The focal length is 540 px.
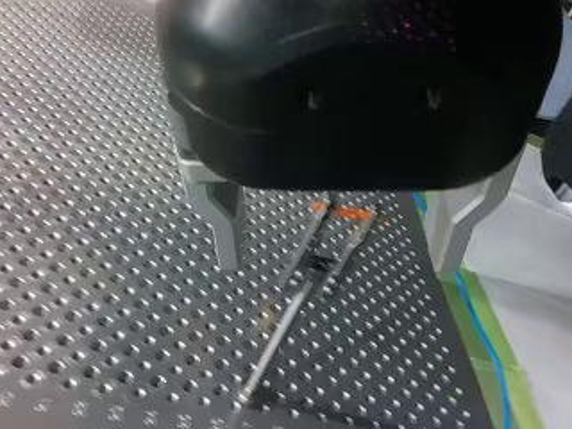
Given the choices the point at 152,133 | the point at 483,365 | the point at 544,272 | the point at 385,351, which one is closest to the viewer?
the point at 385,351

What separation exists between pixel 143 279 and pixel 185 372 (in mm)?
83

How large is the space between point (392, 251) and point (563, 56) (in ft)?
2.741

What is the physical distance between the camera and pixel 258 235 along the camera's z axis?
0.484 meters

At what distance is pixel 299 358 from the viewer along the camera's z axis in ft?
1.288

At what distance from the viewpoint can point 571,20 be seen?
1247 millimetres

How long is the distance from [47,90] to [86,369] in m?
0.325

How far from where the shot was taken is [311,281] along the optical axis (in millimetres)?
286

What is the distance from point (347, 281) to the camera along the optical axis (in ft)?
1.577

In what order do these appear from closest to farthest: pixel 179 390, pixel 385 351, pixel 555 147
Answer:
pixel 179 390 < pixel 385 351 < pixel 555 147

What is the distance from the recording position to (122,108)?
22.38 inches

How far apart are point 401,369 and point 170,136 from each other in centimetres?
32.0

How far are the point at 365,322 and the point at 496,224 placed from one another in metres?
0.311

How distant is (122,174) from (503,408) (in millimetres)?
374

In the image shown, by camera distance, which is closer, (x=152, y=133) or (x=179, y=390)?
(x=179, y=390)

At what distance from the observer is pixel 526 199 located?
2.595 feet

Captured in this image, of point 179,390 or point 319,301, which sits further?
point 319,301

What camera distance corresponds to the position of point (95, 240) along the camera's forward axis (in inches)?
16.29

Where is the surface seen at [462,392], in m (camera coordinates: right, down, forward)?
(0.138, 0.140, 0.421)

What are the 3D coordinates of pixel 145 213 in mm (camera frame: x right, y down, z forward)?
(-117, -1, 456)

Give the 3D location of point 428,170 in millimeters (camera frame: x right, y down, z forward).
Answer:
(24, -7, 92)

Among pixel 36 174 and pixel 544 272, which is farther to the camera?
pixel 544 272

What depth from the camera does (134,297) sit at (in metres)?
0.384
